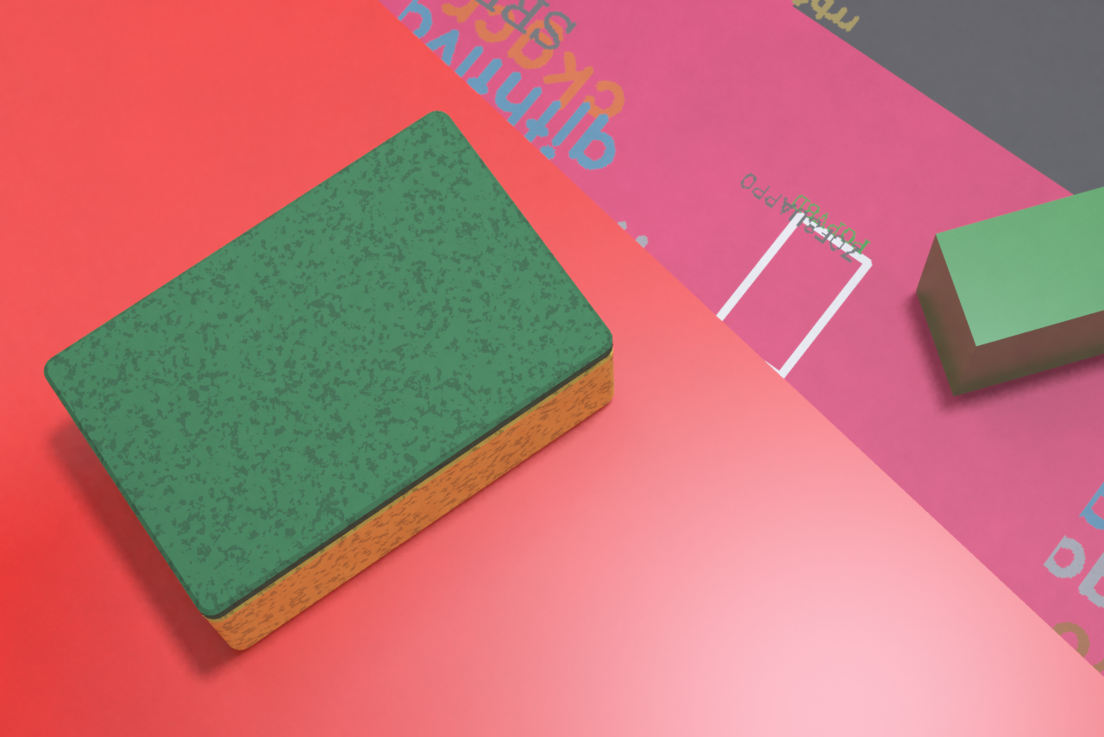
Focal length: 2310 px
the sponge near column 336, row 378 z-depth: 49 centimetres
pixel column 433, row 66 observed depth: 55 centimetres
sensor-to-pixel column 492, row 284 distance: 49 centimetres
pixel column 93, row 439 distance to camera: 49 centimetres
